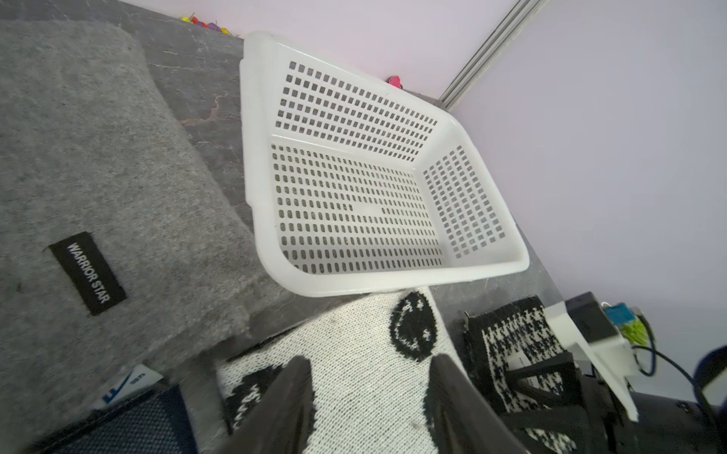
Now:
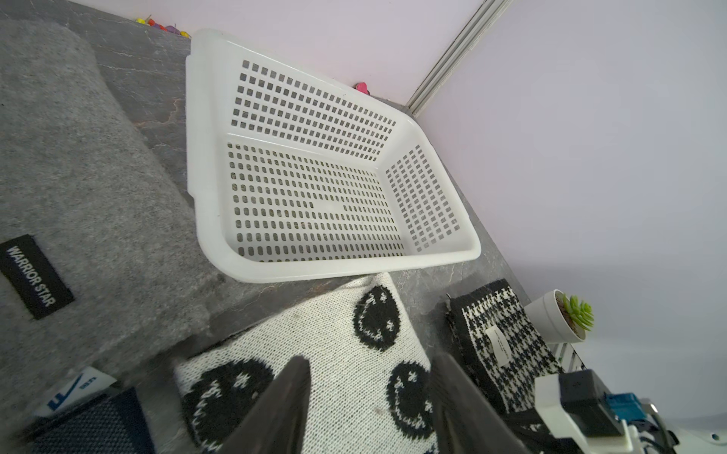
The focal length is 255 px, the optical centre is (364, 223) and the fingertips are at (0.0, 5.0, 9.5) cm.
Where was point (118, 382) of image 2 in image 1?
[164, 378]
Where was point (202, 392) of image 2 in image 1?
[243, 396]
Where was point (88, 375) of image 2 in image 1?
[138, 371]
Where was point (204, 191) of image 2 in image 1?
[260, 200]
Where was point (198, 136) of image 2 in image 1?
[253, 141]
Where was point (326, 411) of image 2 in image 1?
[362, 423]
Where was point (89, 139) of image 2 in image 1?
[140, 137]
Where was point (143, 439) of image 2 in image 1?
[186, 436]
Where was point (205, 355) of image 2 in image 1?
[245, 358]
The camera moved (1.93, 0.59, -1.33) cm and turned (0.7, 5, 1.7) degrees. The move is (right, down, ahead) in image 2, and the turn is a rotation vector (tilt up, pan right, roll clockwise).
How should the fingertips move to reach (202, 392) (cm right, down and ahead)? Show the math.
Same point in image 1: (243, 396)
Lens distortion: small
Without the rotation = (243, 396) rotated by (-0.7, -5, -1.7) degrees = (219, 413)
Shift in y = 413 - 392 = 21 px
Pixels from centre = 413 - 223 = 190 px
Depth = (focal length × move down - pixels from centre × move ahead) / shift = (255 × 0.59 - 190 × (-1.33)) / 21 = (150.45 - (-252.7)) / 21 = 403.15 / 21 = 19.2 cm
Right of the camera ≈ -12.3 cm
Down from the camera ≈ 11.9 cm
From the fingertips = (right, down, depth) - fingertips = (-12.3, 11.9, 19.2) - (0.0, 5.0, 9.5) = (-12.3, 6.9, 9.7) cm
Between the fingers? no
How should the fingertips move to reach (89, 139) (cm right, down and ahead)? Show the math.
Same point in image 1: (140, 137)
Lens distortion: small
Without the rotation = (140, 137) rotated by (-0.7, -5, -1.7) degrees = (96, 141)
Shift in x = 96 - 89 = 7 px, too small to triangulate
Depth ≈ 20.0 cm
Right of the camera ≈ -21.7 cm
Down from the camera ≈ -6.3 cm
From the fingertips = (right, down, depth) - fingertips = (-21.7, -6.3, 20.0) - (0.0, 5.0, 9.5) = (-21.7, -11.3, 10.5) cm
Between the fingers? no
